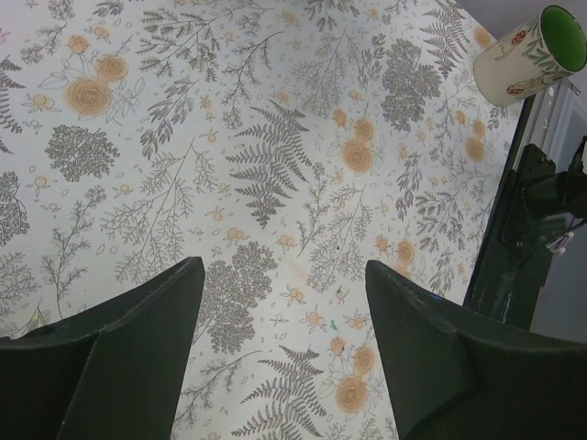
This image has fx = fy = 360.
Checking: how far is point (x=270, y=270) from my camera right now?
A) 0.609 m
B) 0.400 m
B) 0.400 m
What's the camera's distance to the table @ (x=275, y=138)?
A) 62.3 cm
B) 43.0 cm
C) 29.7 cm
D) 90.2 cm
B) 43.0 cm
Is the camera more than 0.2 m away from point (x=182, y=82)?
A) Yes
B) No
A) Yes
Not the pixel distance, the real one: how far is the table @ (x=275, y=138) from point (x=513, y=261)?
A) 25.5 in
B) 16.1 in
B) 16.1 in
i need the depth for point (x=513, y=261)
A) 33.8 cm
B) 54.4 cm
B) 54.4 cm
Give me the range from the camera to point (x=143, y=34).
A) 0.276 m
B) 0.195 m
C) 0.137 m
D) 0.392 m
D) 0.392 m
